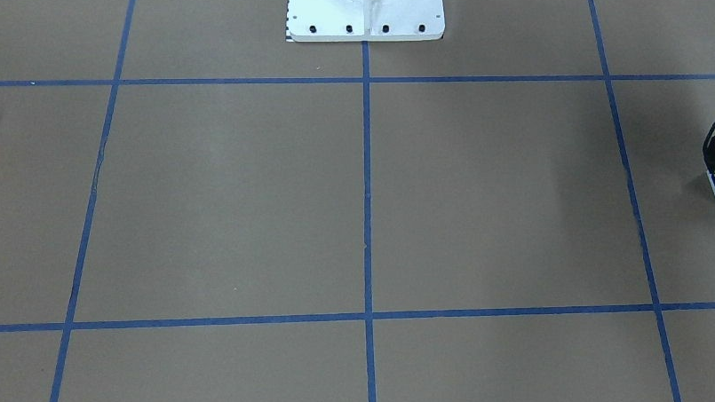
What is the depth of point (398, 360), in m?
0.810
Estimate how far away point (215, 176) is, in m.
0.916
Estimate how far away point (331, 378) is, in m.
0.800
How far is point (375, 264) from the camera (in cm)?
86.5
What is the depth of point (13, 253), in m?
0.847
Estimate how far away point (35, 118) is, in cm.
93.6
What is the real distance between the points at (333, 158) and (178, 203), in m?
0.234
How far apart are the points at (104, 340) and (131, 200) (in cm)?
20.7
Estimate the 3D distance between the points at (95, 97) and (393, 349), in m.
0.616
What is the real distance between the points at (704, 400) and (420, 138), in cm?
54.8
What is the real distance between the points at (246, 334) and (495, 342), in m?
0.333
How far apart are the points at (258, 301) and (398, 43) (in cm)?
49.0
